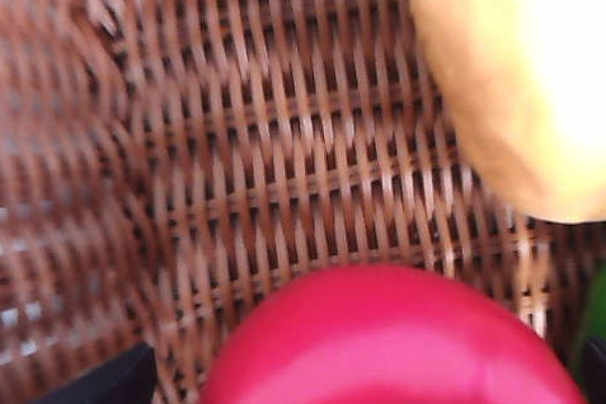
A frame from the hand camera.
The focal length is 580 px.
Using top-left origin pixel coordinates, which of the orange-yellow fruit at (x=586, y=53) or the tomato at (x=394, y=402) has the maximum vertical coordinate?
The tomato.
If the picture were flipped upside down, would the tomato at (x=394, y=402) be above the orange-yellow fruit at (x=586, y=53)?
Yes.
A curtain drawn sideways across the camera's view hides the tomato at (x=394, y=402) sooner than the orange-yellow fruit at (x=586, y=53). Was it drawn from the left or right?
Left.
